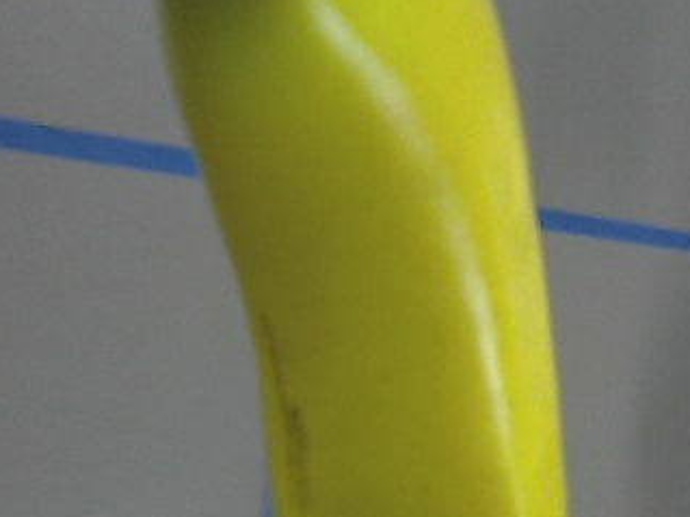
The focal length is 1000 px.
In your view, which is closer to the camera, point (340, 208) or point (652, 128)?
point (340, 208)

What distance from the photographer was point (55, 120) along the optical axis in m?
0.32

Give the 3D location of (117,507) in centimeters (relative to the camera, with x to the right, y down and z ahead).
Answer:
(-7.8, 8.6, 34.2)

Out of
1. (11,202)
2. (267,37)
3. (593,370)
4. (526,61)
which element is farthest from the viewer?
(593,370)

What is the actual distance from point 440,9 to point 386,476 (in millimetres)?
57

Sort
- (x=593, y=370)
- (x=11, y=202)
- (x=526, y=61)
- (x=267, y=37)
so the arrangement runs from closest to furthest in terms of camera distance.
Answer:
(x=267, y=37), (x=11, y=202), (x=526, y=61), (x=593, y=370)

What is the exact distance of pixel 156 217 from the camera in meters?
0.34

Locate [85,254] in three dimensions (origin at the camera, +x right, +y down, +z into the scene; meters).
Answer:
(-0.085, -0.001, 0.330)

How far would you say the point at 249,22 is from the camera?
0.373 feet

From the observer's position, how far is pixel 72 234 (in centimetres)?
32.7

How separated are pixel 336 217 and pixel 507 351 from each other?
2.8 centimetres

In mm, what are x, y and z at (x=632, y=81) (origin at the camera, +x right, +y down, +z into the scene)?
(126, -78, 443)

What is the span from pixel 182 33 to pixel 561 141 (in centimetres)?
32.7

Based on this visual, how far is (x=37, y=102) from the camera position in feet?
1.05

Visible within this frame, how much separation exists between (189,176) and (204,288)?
0.04m

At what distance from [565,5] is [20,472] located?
27.9 cm

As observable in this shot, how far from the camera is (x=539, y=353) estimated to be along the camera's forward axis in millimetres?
133

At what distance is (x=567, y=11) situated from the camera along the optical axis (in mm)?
421

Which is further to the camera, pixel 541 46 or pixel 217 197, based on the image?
pixel 541 46

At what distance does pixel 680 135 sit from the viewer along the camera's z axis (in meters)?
0.46

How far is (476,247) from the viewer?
12.2 cm

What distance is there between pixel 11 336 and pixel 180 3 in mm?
228

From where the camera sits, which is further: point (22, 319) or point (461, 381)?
point (22, 319)
